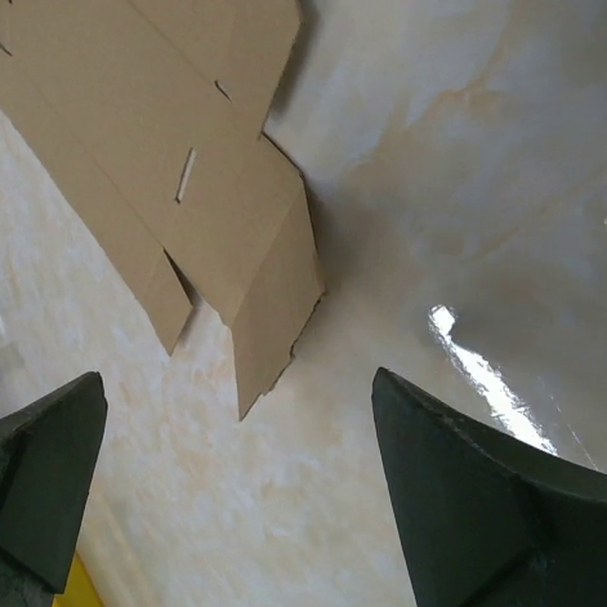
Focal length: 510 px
Q1. How much does the wrist need to advance for the fingertips to be even with the thin cardboard located at (139, 99)?
Options: 14.4 cm | 7.6 cm
A1. 14.4 cm

Q2. To center the gripper on the thin cardboard located at (139, 99), go left or right?
Options: right | left
A2. left

